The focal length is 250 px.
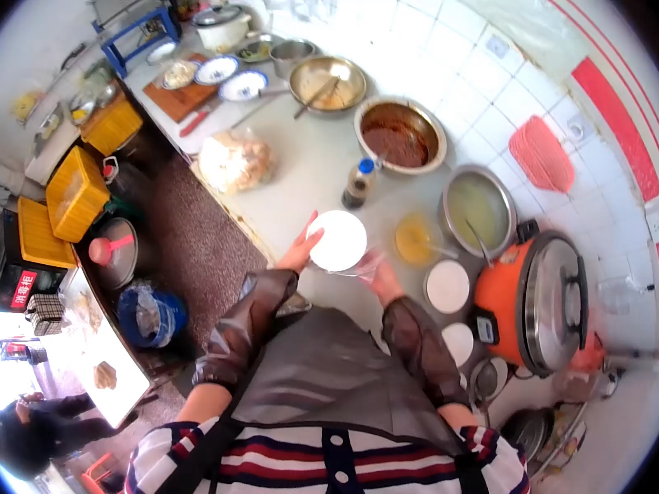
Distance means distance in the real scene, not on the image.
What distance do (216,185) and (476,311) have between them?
30.74 inches

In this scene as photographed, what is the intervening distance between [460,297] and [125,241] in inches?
57.86

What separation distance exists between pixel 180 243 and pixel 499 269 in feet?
5.16

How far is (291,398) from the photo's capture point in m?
0.22

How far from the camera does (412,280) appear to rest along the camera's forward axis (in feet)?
2.04

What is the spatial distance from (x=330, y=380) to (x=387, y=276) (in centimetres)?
29.3

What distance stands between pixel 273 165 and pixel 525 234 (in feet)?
2.34

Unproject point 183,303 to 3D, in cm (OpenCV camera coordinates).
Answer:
(-85.9, 33.2, 128.9)

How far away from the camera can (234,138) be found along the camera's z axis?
61.8 cm

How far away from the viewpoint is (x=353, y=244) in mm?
477

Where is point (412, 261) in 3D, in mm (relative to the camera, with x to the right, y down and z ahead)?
(214, 36, 630)

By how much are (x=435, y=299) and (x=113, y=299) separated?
4.723 feet

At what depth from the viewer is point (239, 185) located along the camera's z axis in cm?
62.6

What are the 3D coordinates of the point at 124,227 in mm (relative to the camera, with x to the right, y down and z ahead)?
(-1095, -113, 1022)

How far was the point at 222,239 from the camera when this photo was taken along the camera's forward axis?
1.41 m

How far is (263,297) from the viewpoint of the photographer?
0.40 m

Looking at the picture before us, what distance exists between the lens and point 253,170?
60.8 centimetres

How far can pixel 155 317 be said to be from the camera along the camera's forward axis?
3.436ft
